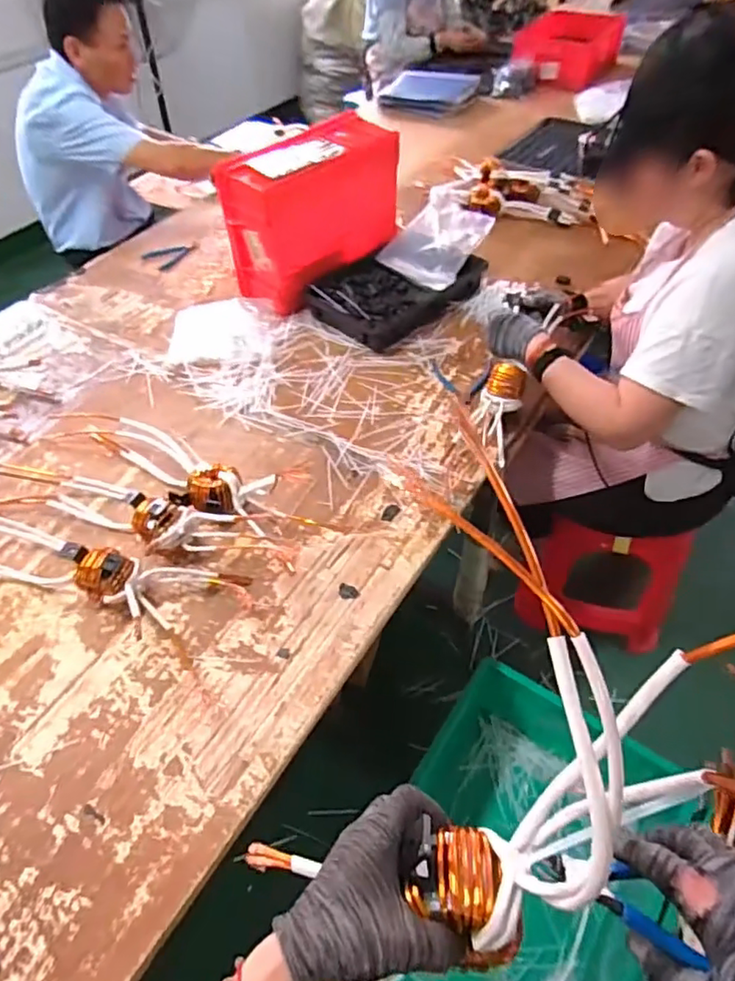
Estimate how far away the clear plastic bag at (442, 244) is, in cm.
135.9
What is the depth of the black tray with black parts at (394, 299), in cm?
133.2
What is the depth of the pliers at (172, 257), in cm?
156.7
